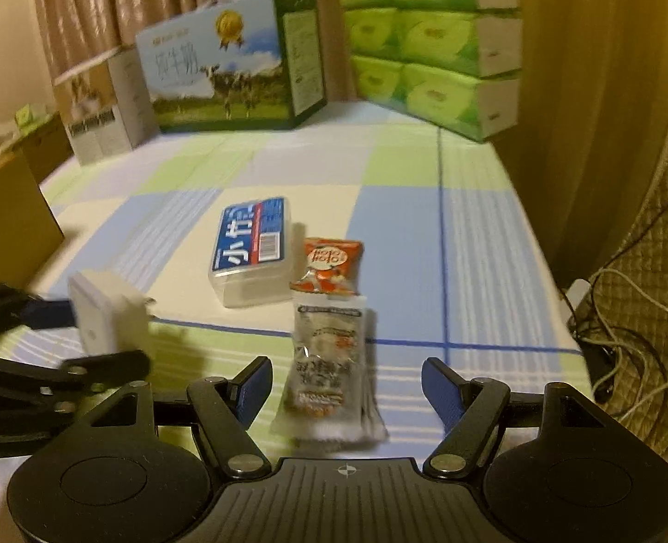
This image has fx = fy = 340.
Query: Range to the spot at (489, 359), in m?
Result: 0.182m
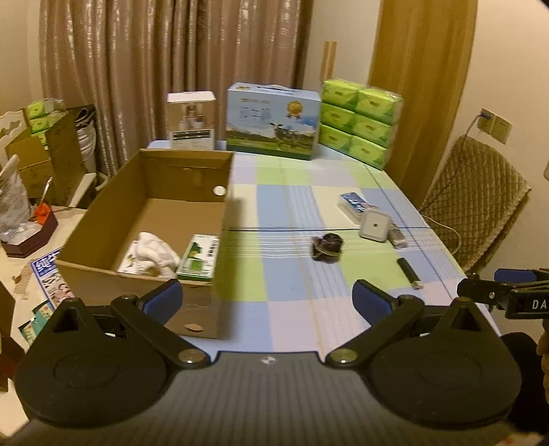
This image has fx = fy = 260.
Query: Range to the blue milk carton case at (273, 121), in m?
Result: 0.735m
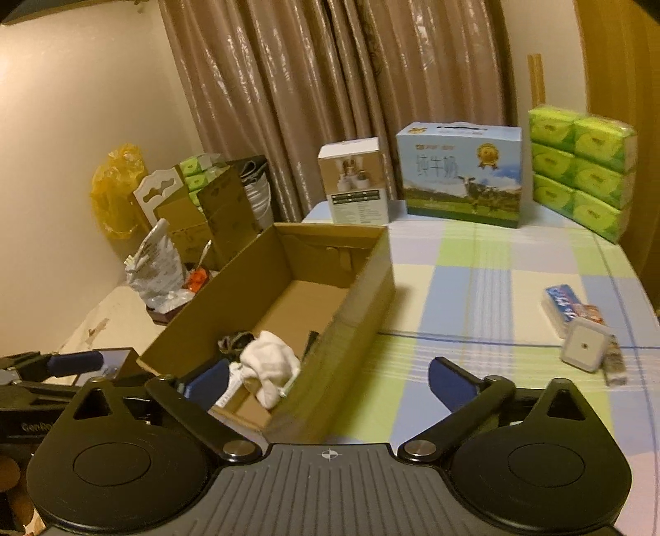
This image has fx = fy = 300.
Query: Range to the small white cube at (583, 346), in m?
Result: 0.301m
